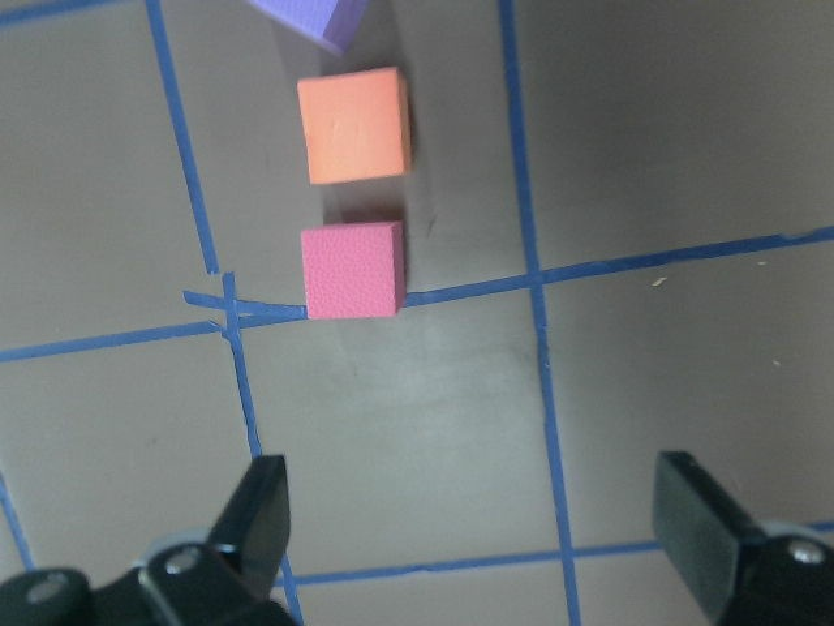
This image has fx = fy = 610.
Is the purple block at pixel [329, 22] right of the gripper or left of it?

left

alignment move for the pinkish-red block at pixel [355, 270]?

left: 64 millimetres, up: 15 millimetres

How far does the hand need to go straight ahead to be even with the purple block at pixel [329, 22]?

approximately 234 millimetres

The purple block at pixel [329, 22]: how far above or below the gripper axis, as the wrist camera sees it?

up: 163 millimetres

Determine the axial distance between the fingertips and the pinkish-red block at pixel [355, 270].

approximately 241 millimetres

